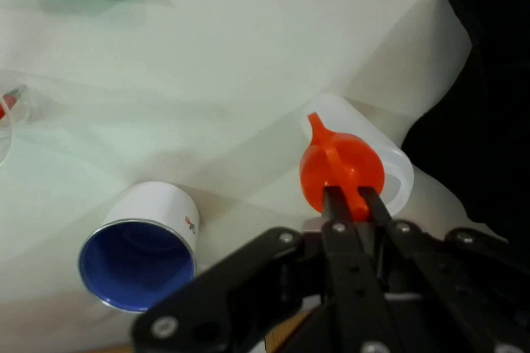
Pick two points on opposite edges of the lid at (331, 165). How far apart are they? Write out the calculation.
Physical size: about 4.2 cm
Opposite edges: (301, 161), (385, 173)
Size in the image = sqrt((385 - 301)^2 + (173 - 161)^2) = 85 px
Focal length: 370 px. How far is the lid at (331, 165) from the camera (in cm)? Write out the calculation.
Distance from the camera = focal length * physical size / size in the image = 370 * 4.2 / 85 = 18.3 cm
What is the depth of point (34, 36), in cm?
32.2
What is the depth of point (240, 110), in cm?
36.8
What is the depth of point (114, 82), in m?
0.344
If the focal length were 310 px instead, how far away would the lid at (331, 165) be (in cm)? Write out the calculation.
Distance from the camera = focal length * physical size / size in the image = 310 * 4.2 / 85 = 15.3 cm
